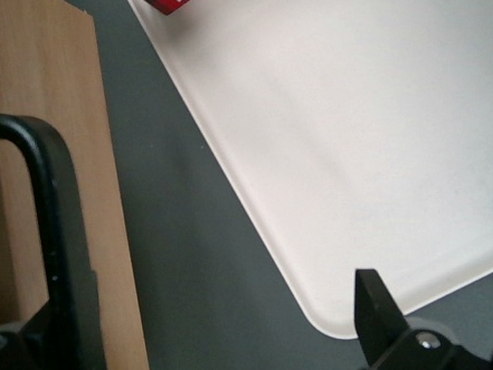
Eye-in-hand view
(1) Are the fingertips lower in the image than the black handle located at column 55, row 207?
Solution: Yes.
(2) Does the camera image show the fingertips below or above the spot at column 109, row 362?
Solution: Above.
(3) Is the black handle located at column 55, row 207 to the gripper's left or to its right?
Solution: Left.
